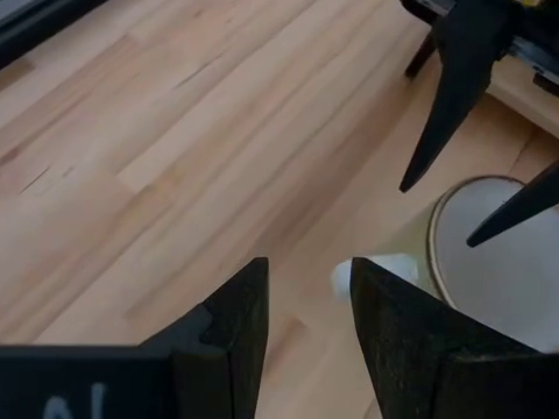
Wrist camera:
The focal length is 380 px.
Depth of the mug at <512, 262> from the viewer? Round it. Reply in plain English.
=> 19 centimeters or so.
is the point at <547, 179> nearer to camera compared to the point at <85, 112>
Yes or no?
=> Yes.
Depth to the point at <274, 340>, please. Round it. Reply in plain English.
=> Maybe 27 centimeters.
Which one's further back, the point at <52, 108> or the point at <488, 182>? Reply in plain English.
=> The point at <52, 108> is further.
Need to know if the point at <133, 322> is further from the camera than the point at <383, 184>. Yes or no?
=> No.
